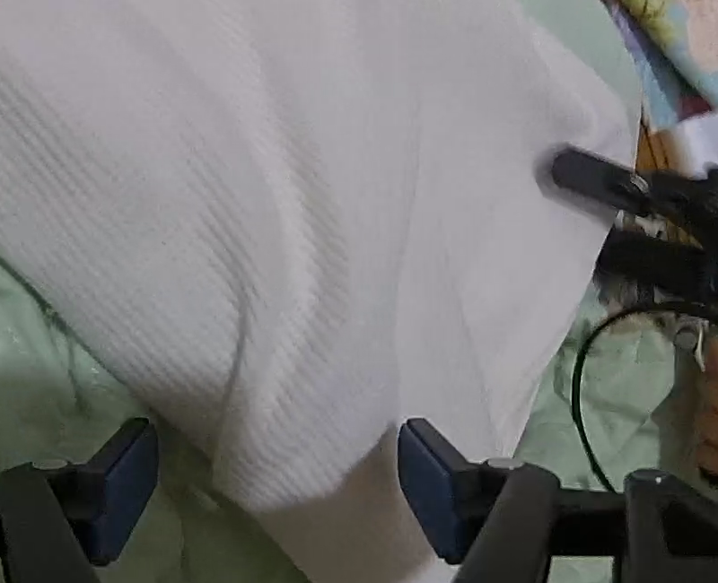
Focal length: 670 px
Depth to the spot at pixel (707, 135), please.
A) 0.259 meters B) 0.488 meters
B

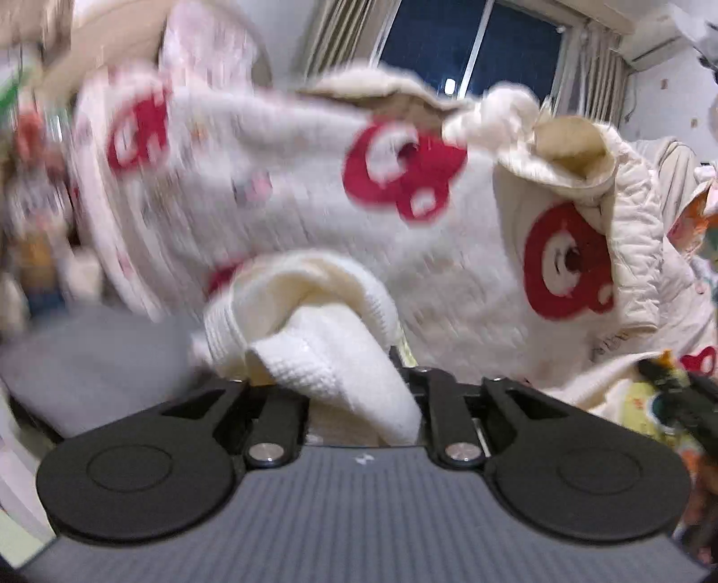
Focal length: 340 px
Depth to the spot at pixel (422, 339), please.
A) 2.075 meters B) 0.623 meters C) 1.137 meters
B

